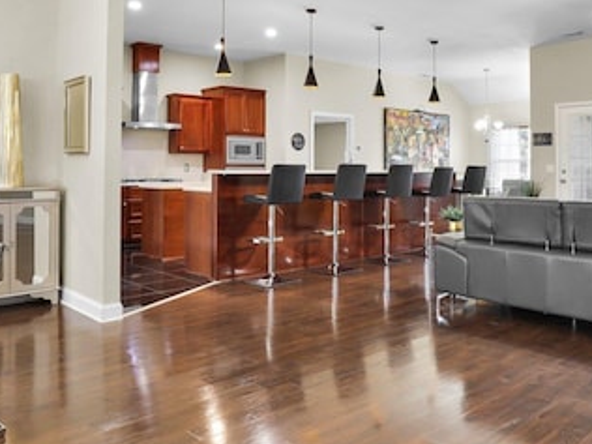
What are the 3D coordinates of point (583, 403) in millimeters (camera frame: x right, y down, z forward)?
(1355, 850, 2710)

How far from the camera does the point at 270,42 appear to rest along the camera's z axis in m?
8.22

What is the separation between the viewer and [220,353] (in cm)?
364

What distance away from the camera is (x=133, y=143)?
28.3ft

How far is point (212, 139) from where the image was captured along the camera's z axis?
9139 mm

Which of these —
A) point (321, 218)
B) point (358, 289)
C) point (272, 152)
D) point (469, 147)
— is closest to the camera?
point (358, 289)

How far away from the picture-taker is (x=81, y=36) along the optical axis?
463 cm

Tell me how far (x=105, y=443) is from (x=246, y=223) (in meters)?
3.72

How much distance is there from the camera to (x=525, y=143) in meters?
12.0

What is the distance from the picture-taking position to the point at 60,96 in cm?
501

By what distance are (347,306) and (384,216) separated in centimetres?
238

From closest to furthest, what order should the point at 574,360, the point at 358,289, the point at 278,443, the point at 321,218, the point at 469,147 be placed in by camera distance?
the point at 278,443 < the point at 574,360 < the point at 358,289 < the point at 321,218 < the point at 469,147

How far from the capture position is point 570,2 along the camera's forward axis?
6015mm

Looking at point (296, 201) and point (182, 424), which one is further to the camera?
point (296, 201)

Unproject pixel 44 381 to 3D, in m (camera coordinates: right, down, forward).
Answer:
(-1.27, 0.80, 3.20)

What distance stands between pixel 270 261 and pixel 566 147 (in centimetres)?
481

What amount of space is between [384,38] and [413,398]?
6136 mm

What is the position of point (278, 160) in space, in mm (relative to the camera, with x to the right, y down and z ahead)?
(-248, -984, 9285)

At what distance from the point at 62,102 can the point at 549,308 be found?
13.3ft

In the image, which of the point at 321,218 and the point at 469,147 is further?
the point at 469,147

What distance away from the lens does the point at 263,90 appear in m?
9.35

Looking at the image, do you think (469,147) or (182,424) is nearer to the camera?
(182,424)

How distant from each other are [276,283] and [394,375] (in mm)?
2689
